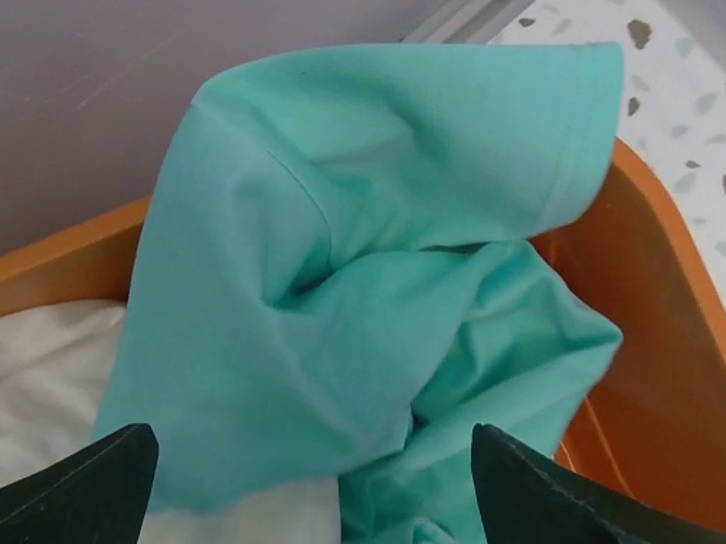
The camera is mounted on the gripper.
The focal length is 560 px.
the basket at 679,354 lateral displacement relative to the gripper (mm):
141 right
forward gap from the fingertips along the gripper's axis to the white shirt at 2,397 (mm):
26
the teal shirt at 347,297 left/right of gripper:
right
gripper approach distance the teal shirt at 347,297 (mm):
54
